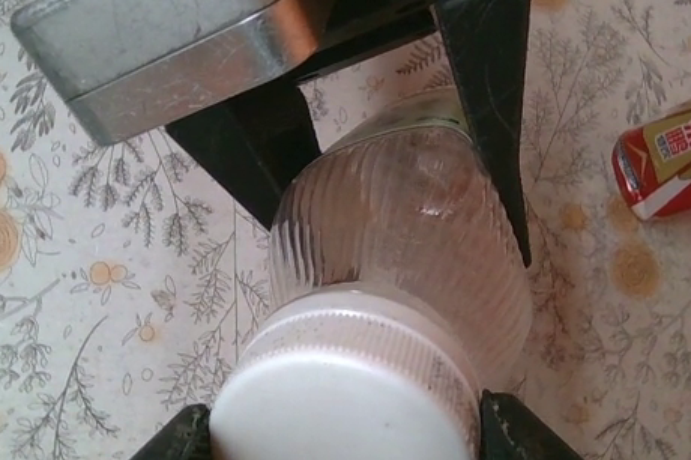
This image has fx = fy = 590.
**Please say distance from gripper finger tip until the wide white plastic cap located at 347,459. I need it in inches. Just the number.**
0.6

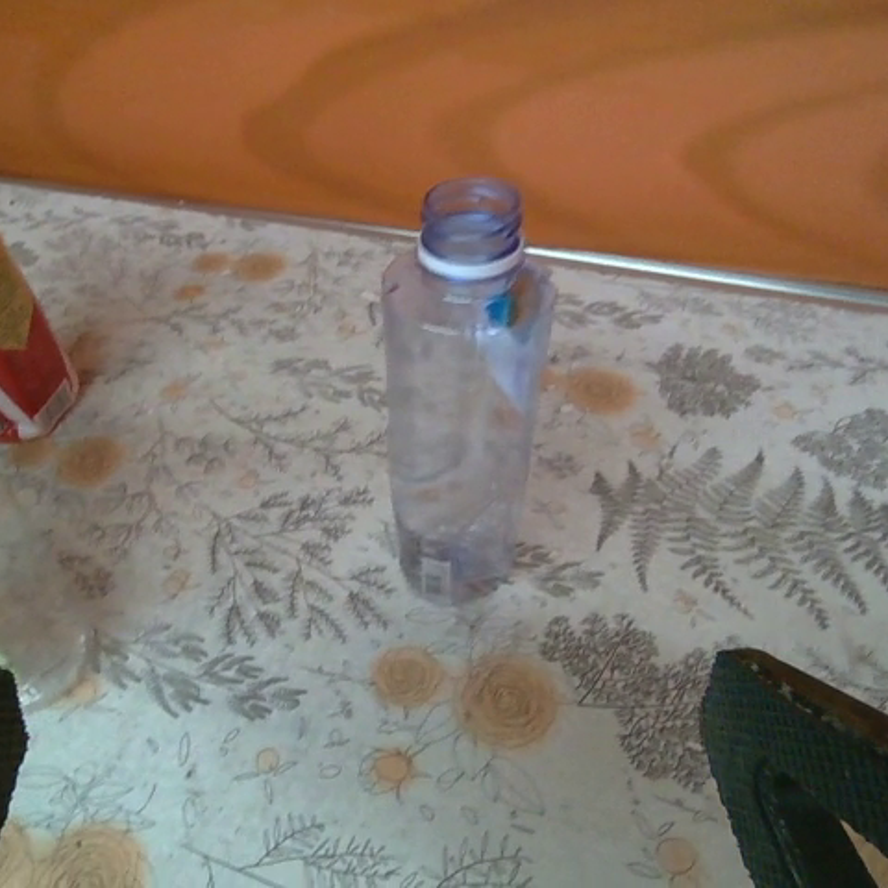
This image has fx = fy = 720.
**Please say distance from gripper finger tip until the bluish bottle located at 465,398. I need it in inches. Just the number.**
5.8

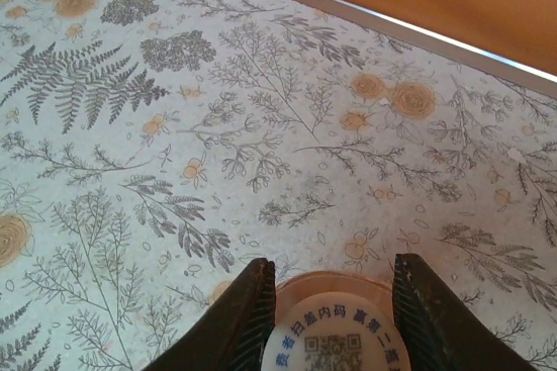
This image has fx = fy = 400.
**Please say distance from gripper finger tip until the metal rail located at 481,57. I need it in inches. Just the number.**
13.1

